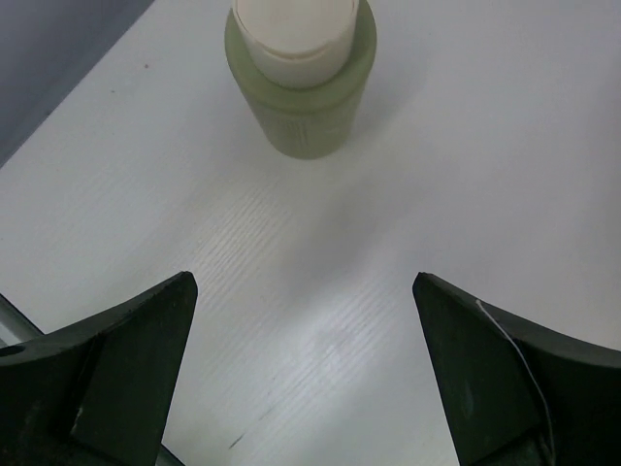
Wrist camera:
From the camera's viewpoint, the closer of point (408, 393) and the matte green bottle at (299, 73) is the matte green bottle at (299, 73).
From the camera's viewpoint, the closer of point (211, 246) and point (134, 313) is point (134, 313).
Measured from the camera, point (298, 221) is 290 mm away.
